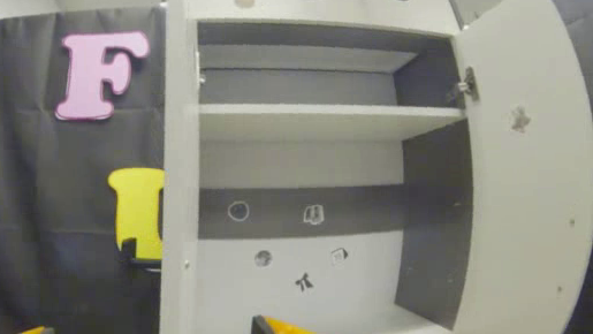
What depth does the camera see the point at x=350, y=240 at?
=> ~194 mm.
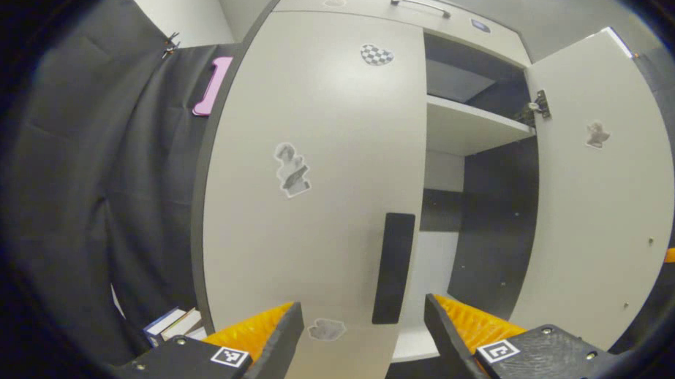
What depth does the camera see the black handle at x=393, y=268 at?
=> ~227 mm.
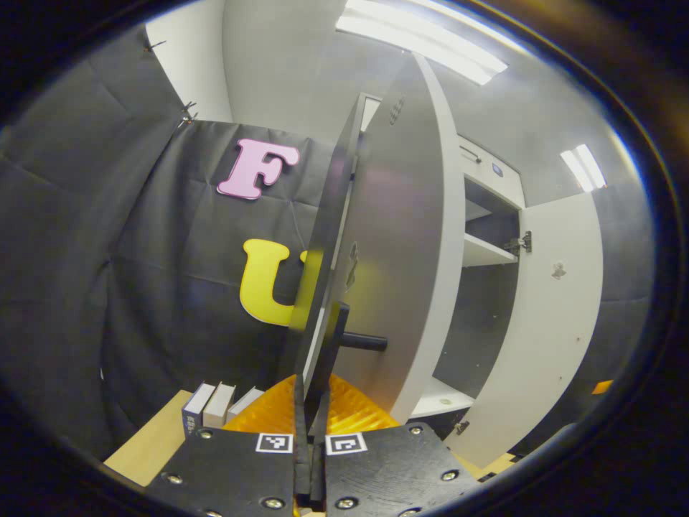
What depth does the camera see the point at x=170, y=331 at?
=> ~142 mm.
